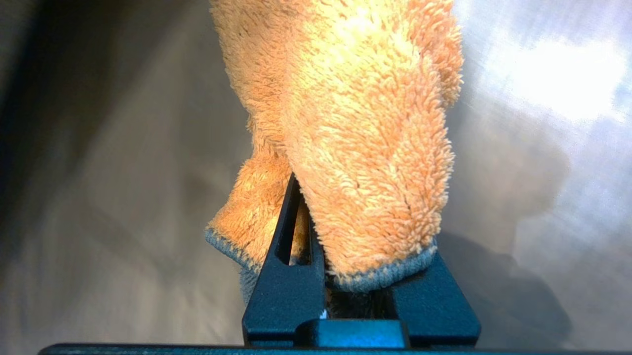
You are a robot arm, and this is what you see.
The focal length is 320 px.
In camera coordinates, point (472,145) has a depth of 0.14 m.
